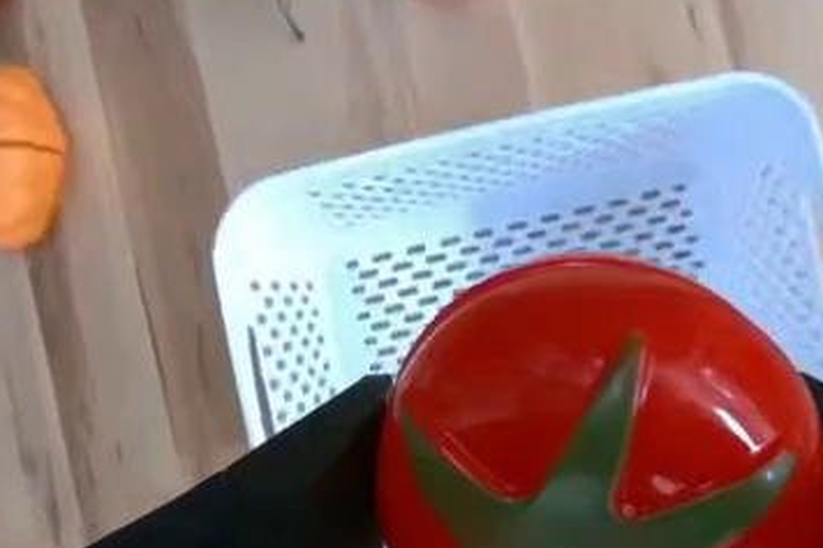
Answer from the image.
- How close are the fingertips to the red tomato at column 604, row 475, distance-wise? In millimeters, please. Format: JSON
- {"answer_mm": 32}
